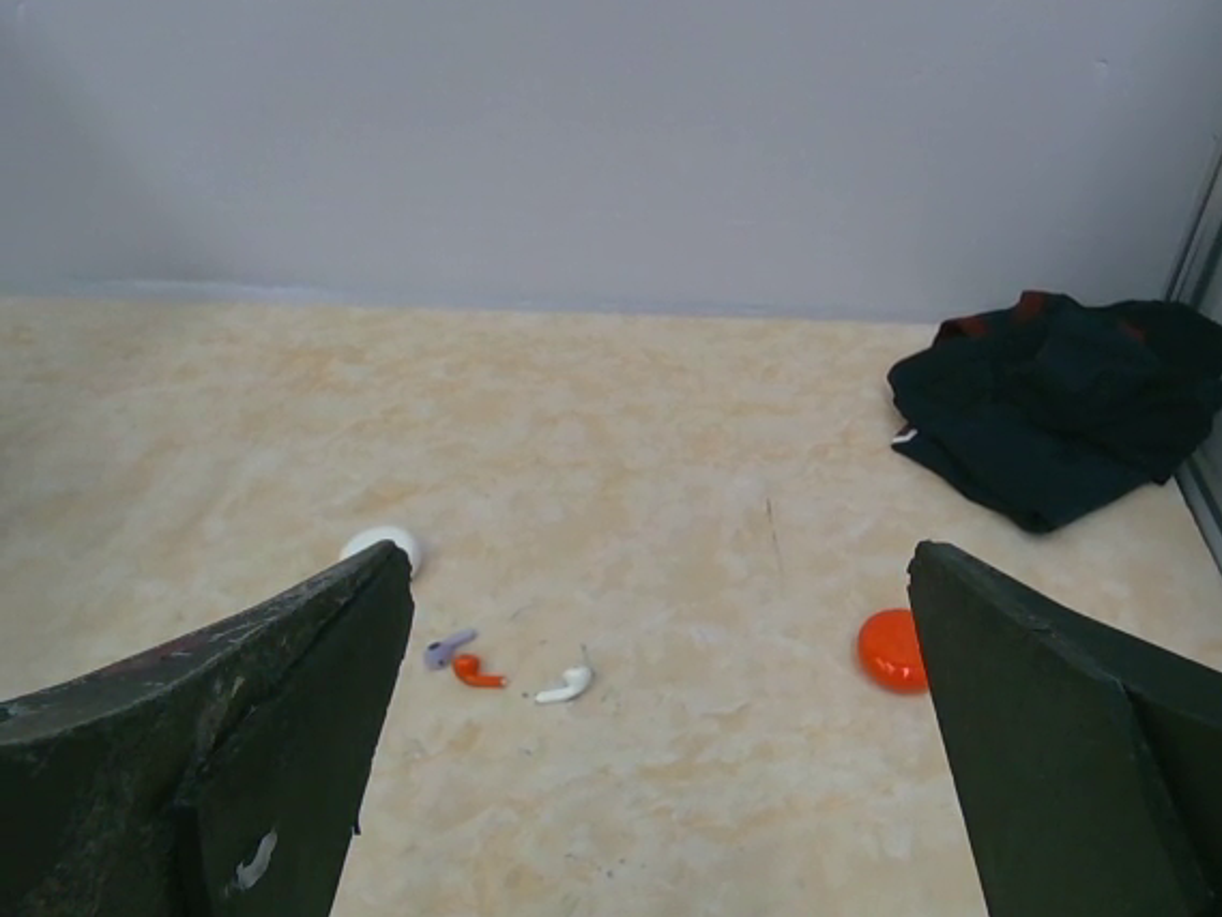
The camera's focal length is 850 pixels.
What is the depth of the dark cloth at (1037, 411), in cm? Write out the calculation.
True span ≈ 21.0 cm
Opposite edges: (894, 401), (1211, 425)
Apparent span = √((1211 - 894)² + (425 - 401)²) = 318 px
Depth = focal length · true span / apparent span = 850 · 21.0 / 318 = 56.1 cm
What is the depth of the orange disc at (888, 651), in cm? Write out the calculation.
True span ≈ 4.3 cm
Opposite edges: (880, 613), (897, 691)
Apparent span = √((897 - 880)² + (691 - 613)²) = 80 px
Depth = focal length · true span / apparent span = 850 · 4.3 / 80 = 45.7 cm
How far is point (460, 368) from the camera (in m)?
0.701
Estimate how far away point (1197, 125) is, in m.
0.611
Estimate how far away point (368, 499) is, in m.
0.580
